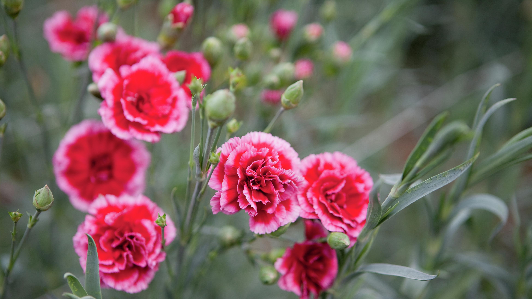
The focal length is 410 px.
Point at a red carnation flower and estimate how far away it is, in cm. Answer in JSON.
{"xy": [124, 240], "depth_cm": 19.8}
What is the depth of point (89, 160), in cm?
23.4
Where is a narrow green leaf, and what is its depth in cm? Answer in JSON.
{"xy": [428, 187], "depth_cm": 17.9}
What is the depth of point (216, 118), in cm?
16.4
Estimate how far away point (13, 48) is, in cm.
23.0
